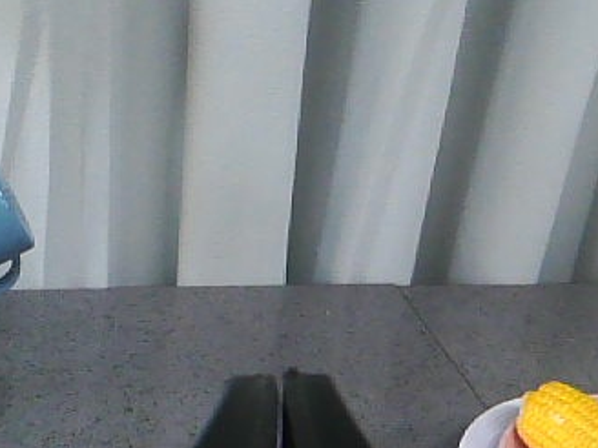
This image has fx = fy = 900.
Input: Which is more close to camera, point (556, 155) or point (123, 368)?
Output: Point (123, 368).
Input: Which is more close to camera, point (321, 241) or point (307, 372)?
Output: Point (307, 372).
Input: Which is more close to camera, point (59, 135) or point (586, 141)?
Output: Point (59, 135).
